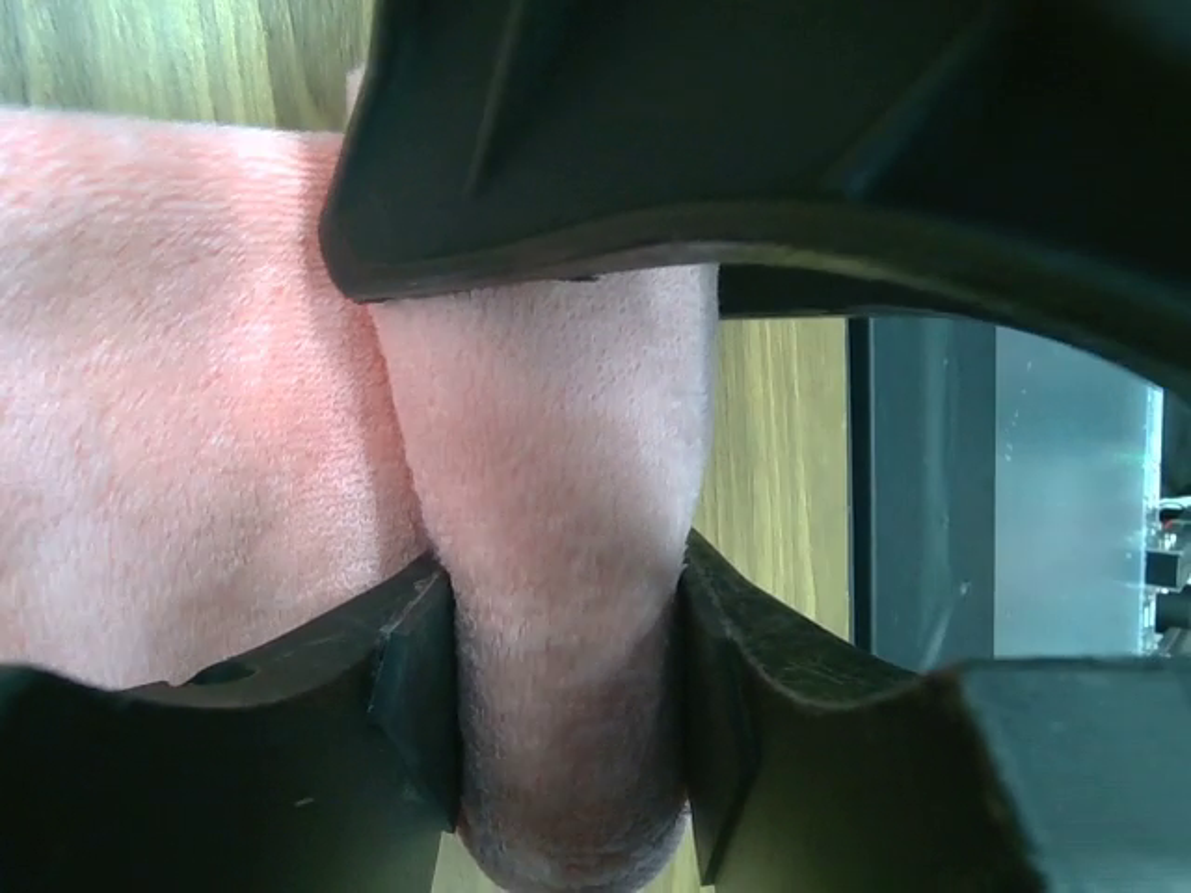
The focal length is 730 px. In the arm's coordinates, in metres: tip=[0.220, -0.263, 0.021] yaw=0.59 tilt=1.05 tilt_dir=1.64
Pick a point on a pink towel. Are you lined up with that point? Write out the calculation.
Pink towel: at (233, 445)
Where the gripper would land if lowered vertically: (524, 527)
Error right in the image ≈ -0.060 m
Error up in the image ≈ 0.020 m
Image right, in the arm's axes = (cos(yaw), sin(yaw)) = (cos(0.59), sin(0.59)) = (0.831, 0.556)
Image up, in the arm's axes = (-sin(yaw), cos(yaw)) = (-0.556, 0.831)
Move = error right · image right + error up · image up = -0.060 · (0.831, 0.556) + 0.020 · (-0.556, 0.831) = (-0.061, -0.017) m
Target = tip + move = (0.220, -0.263) + (-0.061, -0.017) = (0.159, -0.280) m
Length of the move = √((-0.061)² + (-0.017)²) = 0.063 m
Lined up (within 0.02 m)? 0.063 ≥ 0.02, so no
